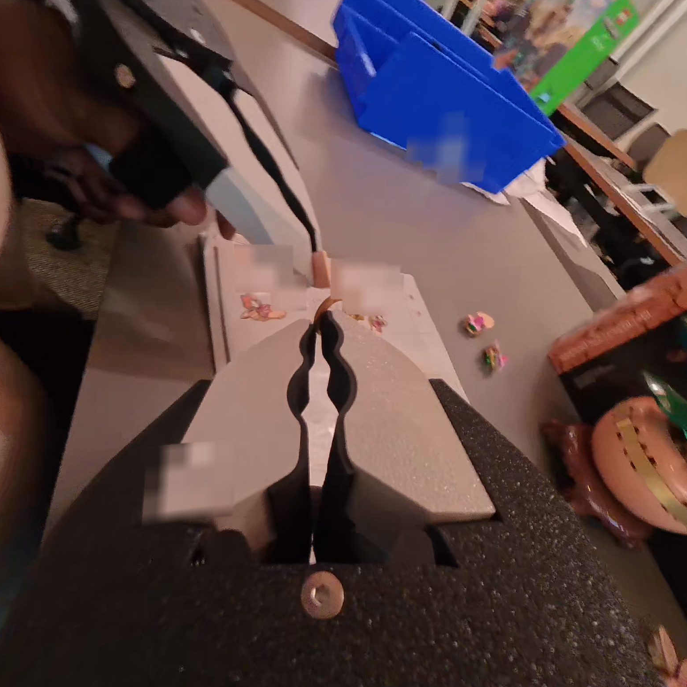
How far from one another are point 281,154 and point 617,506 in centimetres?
29.1

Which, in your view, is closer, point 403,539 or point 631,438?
point 403,539

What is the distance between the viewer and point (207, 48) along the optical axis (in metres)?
0.141

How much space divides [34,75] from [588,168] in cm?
226.4

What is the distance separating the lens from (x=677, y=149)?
166.0 centimetres

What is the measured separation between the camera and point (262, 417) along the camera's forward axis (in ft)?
0.269

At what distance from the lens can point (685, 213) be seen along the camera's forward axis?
1.674 meters

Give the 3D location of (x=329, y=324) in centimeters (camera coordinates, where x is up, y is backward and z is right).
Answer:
(0.6, -12.0, -0.6)

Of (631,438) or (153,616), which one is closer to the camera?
(153,616)

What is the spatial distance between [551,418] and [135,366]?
31.0cm

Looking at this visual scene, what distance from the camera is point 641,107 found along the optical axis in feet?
8.304

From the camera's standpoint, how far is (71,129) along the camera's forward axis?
0.132 m

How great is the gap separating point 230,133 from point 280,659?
15.3 centimetres

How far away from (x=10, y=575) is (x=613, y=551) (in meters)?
0.332

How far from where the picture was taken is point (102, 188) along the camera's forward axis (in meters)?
0.157

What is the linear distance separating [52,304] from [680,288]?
442mm

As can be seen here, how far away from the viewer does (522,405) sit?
0.294 m

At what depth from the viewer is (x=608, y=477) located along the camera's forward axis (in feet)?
0.760

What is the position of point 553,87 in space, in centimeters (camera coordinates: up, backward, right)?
(54.5, -79.9, 44.2)

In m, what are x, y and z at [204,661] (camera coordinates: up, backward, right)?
(-0.039, -0.042, -0.017)
